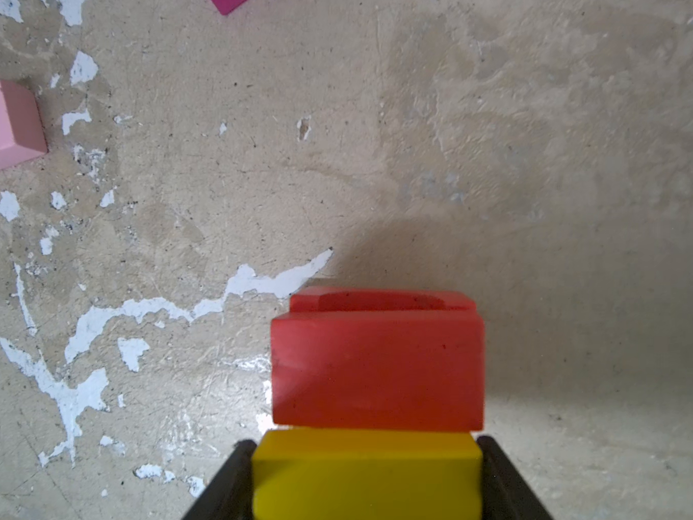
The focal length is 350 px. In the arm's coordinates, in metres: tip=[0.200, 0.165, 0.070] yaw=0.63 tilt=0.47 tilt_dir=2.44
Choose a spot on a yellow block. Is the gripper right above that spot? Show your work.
Yellow block: pixel (365, 499)
Spot straight below the gripper: (355, 462)
Offset right in the image ≈ 0.004 m
Offset up in the image ≈ 0.001 m
Image right, in the arm's axes = (cos(yaw), sin(yaw)) = (cos(0.63), sin(0.63)) = (0.808, 0.589)
Image up, in the arm's axes = (-sin(yaw), cos(yaw)) = (-0.589, 0.808)
Move = offset right * image right + offset up * image up = 0.004 * (0.808, 0.589) + 0.001 * (-0.589, 0.808) = (0.003, 0.003) m
Goal = tip + move = (0.200, 0.165) + (0.003, 0.003) = (0.203, 0.168) m
Distance to move = sqrt(0.003^2 + 0.003^2) = 0.004 m
Lined up (within 0.02 m)? 0.004 < 0.02, so yes
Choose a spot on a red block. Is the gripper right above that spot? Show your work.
Red block: pixel (376, 354)
Spot straight below the gripper: (355, 462)
Offset right in the image ≈ 0.006 m
Offset up in the image ≈ 0.027 m
Image right, in the arm's axes = (cos(yaw), sin(yaw)) = (cos(0.63), sin(0.63)) = (0.808, 0.589)
Image up, in the arm's axes = (-sin(yaw), cos(yaw)) = (-0.589, 0.808)
Move = offset right * image right + offset up * image up = 0.006 * (0.808, 0.589) + 0.027 * (-0.589, 0.808) = (-0.011, 0.025) m
Goal = tip + move = (0.200, 0.165) + (-0.011, 0.025) = (0.189, 0.190) m
Distance to move = sqrt((-0.011)^2 + 0.025^2) = 0.027 m
Lined up (within 0.02 m)? 0.027 >= 0.02, so no
